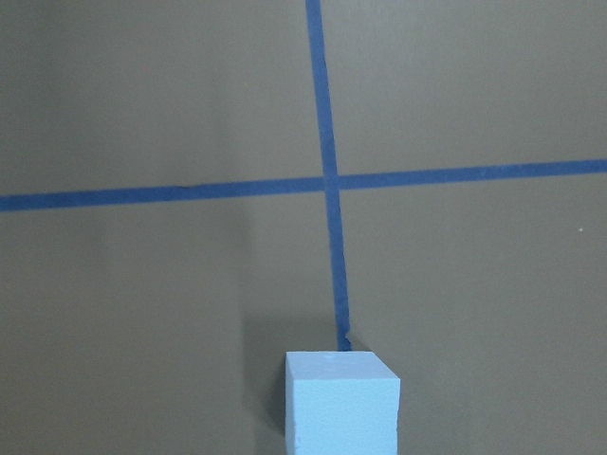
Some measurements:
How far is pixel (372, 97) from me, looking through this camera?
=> 276 millimeters
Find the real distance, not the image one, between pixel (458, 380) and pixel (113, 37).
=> 302 millimeters
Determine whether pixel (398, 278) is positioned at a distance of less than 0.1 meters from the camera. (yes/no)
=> no
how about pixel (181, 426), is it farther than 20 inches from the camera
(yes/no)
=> no
